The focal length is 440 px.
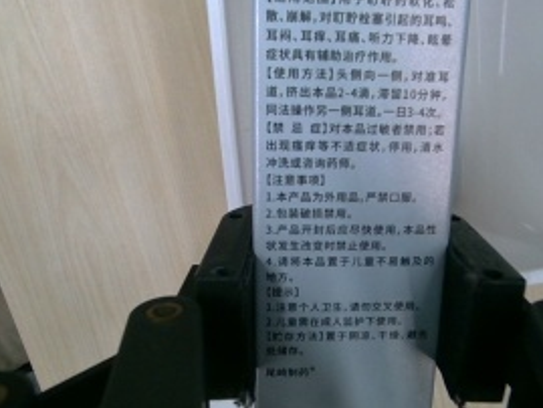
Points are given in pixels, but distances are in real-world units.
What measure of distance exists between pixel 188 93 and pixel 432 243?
26.0 cm

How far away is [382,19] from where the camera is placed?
0.241ft

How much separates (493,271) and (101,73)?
0.298 metres

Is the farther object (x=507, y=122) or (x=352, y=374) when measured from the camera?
(x=507, y=122)

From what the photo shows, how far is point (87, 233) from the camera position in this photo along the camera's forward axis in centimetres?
32.6

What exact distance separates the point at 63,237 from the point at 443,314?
0.305 metres

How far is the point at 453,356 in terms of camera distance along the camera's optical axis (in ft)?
0.256

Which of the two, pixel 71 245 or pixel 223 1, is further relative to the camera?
pixel 71 245

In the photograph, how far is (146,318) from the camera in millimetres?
69

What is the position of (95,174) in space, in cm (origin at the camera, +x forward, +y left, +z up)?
(31.9, 12.4, 2.1)

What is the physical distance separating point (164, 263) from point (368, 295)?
268 millimetres

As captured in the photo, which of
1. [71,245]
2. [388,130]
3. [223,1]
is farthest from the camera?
[71,245]

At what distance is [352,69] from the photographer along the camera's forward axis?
7.5 centimetres

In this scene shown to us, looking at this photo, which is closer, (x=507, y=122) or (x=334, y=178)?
(x=334, y=178)

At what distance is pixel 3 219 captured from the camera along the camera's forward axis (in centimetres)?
32.2

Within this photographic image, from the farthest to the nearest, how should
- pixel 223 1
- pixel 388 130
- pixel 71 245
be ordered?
pixel 71 245, pixel 223 1, pixel 388 130

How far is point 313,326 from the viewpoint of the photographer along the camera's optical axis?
84 millimetres

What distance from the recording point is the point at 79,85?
30.9 centimetres

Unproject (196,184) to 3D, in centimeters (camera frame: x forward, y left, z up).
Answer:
(32.2, 5.4, 1.4)

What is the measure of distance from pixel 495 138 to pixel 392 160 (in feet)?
0.909

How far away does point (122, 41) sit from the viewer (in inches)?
11.98

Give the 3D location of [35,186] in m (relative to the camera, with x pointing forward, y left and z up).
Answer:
(0.319, 0.167, 0.012)
